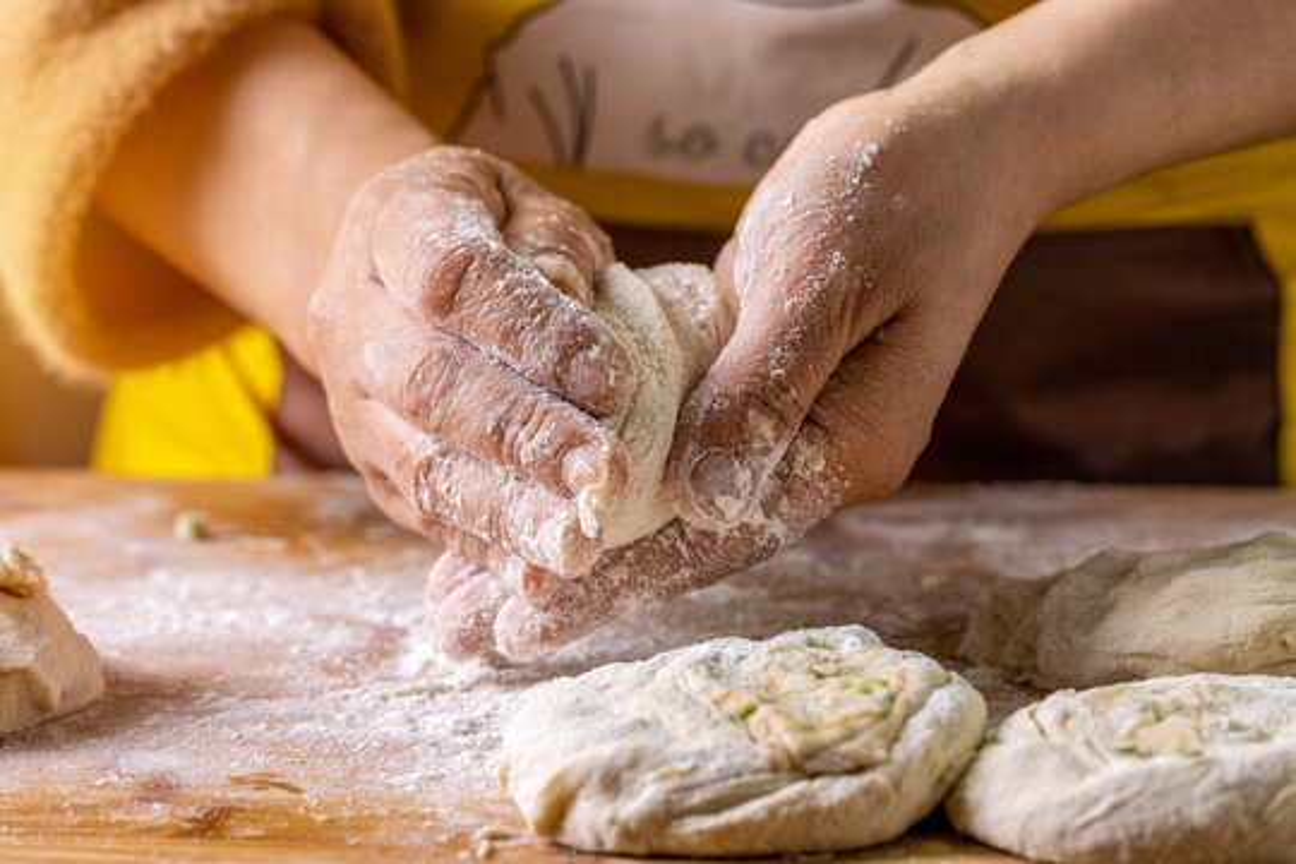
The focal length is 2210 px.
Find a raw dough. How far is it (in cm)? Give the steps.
Location: (745, 747)
Endpoints: (500, 771), (985, 723)
Size in the image = sqrt((985 - 500)^2 + (771 - 723)^2) = 487 px
Actual size: about 14.0 cm
Distance = focal length * actual size / size in the image = 2210 * 14.0 / 487 = 63.5 cm
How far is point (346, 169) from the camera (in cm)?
87.1
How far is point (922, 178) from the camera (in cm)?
75.9
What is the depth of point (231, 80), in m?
0.934
